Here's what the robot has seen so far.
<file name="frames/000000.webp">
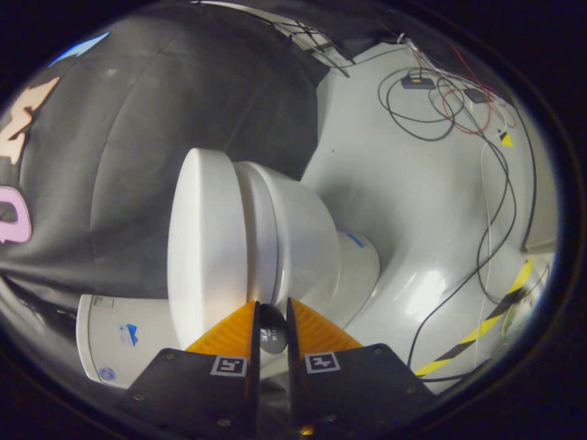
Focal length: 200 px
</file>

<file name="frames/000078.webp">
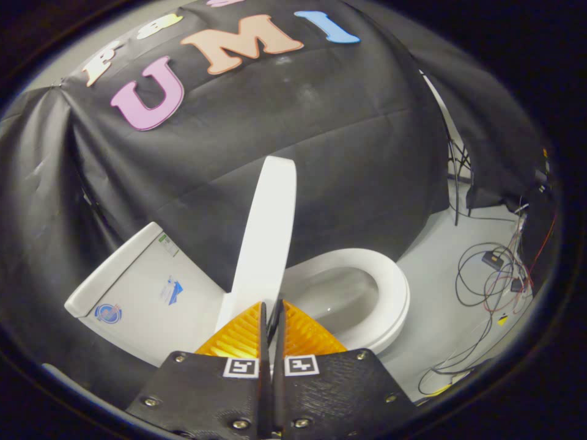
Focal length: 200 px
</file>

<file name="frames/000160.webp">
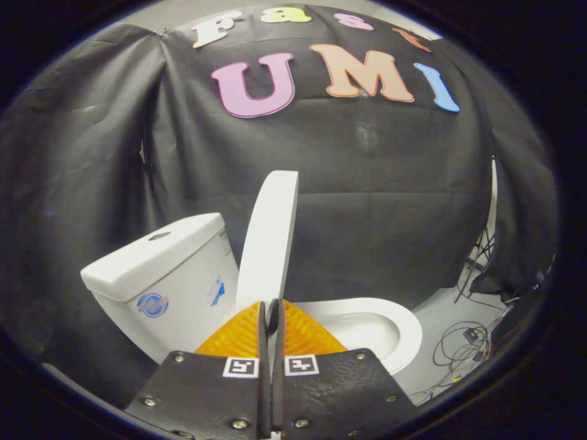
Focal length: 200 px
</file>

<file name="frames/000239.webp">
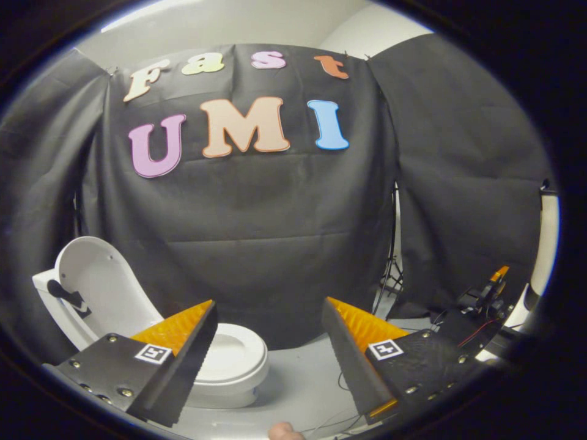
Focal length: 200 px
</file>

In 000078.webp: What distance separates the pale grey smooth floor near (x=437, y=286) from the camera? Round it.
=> It's roughly 57 centimetres from the lens.
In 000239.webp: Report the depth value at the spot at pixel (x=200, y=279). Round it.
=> The camera is 75 centimetres from the spot at pixel (x=200, y=279).
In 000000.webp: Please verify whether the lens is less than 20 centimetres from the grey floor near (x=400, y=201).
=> No.
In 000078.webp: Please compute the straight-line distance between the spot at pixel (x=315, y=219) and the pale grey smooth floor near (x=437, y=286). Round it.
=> Best guess: 57 centimetres.
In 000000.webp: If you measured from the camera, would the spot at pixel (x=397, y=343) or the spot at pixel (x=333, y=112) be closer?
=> The spot at pixel (x=397, y=343) sits closer.
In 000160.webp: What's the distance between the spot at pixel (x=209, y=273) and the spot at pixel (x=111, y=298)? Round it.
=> Close to 21 centimetres.
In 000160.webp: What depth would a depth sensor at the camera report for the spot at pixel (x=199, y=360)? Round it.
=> 6 centimetres or so.
